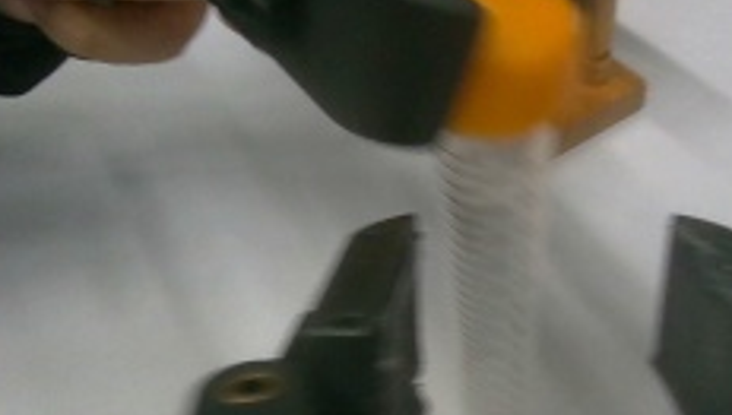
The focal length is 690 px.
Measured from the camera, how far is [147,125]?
1.122 ft

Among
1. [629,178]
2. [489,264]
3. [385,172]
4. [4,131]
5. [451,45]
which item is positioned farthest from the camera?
[4,131]

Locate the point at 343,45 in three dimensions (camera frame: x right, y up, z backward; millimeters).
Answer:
(-2, 17, -75)

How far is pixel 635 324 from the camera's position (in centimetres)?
22.8

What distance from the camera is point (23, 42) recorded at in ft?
0.762

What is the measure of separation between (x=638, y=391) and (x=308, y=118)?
0.190m

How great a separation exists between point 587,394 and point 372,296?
0.158 m

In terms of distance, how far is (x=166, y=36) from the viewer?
168mm

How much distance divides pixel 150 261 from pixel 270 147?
72 millimetres

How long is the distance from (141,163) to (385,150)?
4.27 inches

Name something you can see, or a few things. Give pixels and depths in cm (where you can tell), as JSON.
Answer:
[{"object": "orange cap", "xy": [518, 52], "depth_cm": 7.8}, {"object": "tube", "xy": [492, 286]}, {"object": "wooden rack", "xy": [606, 14], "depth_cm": 26.6}]

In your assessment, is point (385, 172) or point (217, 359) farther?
point (385, 172)

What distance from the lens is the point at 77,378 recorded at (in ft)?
0.833

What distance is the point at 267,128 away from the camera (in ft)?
1.076

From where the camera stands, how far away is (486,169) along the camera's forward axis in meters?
0.092

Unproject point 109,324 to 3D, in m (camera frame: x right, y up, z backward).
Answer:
(-0.092, -0.043, -0.268)

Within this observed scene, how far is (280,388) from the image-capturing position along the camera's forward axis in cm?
7.3

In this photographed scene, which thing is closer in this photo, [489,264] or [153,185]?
[489,264]
